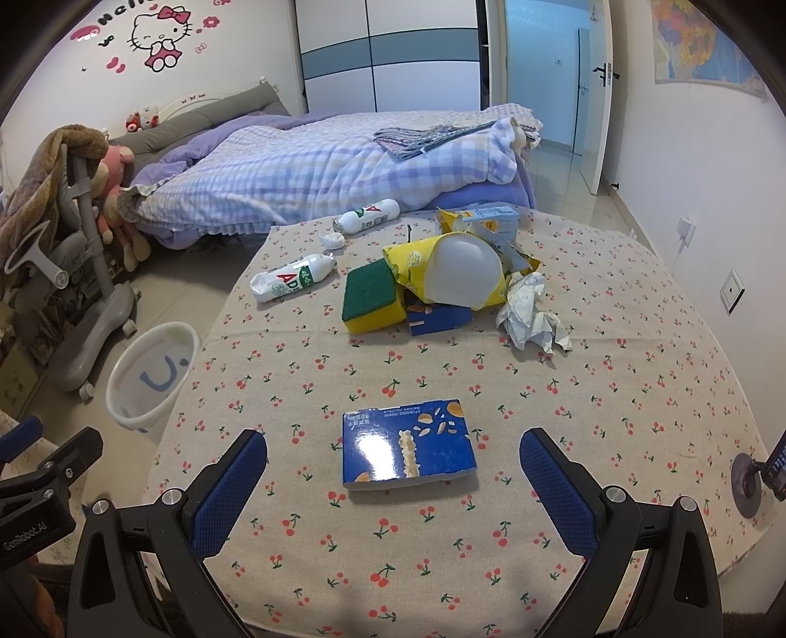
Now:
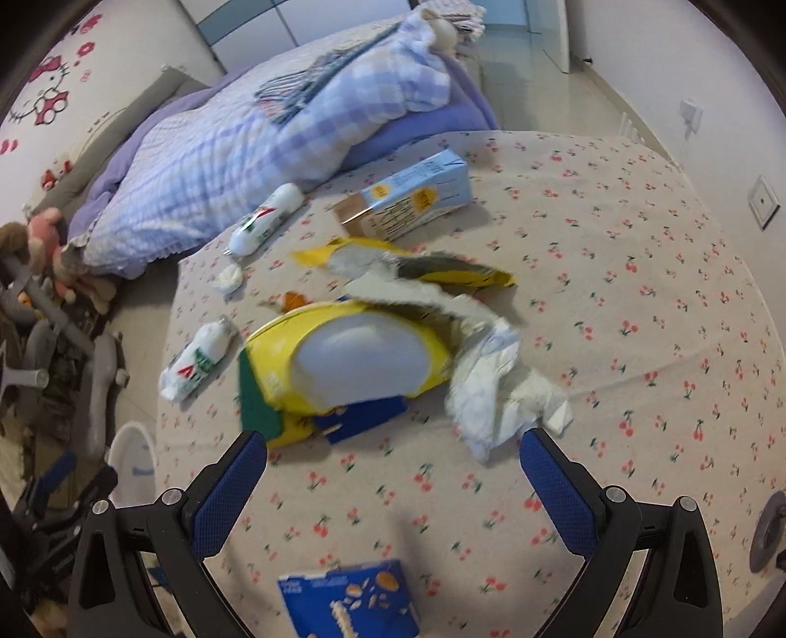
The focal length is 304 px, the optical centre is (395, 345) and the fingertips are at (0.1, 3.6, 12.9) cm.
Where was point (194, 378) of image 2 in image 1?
[291, 284]
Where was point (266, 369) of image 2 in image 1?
[407, 252]
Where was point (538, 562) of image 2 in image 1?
[561, 428]
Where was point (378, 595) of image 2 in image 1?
[447, 422]
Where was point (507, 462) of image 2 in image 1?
[534, 361]
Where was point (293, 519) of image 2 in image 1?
[364, 382]
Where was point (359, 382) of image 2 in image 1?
[458, 281]
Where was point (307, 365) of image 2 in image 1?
[441, 253]
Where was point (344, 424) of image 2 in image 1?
[425, 322]
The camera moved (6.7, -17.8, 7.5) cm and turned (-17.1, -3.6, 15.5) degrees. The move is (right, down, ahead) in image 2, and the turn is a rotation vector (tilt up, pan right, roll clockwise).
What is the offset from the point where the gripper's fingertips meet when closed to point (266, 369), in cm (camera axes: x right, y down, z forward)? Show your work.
Same point in image 1: (407, 252)
Lens distortion: small
With the camera's turn undone = (407, 252) rotated by (17.1, 3.6, -15.5) degrees = (387, 137)
Parallax in y = 137 − 369 = -232 px
Pixels from centre = 137 − 345 = -208 px
Depth = (focal length × move down − pixels from centre × move ahead) / parallax = (304 × (-17.8) − (-208) × 7.5) / (-232) = (-5411.2 − (-1560)) / (-232) = -3851.2 / (-232) = 16.6 cm
Right of the camera ≈ -7.6 cm
Down from the camera ≈ 1.4 cm
Offset = (right, down, depth) − fingertips = (-7.6, 1.4, 16.6) − (0.1, 3.6, 12.9) = (-7.7, -2.2, 3.7) cm
Between the fingers? no
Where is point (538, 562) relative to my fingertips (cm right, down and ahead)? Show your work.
Same point in image 1: (561, 428)
Lens distortion: too large to triangulate
Estimated depth ≈ 14.5 cm
Right of the camera ≈ 9.4 cm
Down from the camera ≈ 14.3 cm
Offset = (right, down, depth) − fingertips = (9.4, 14.3, 14.5) − (0.1, 3.6, 12.9) = (9.3, 10.7, 1.6) cm
Between the fingers? no
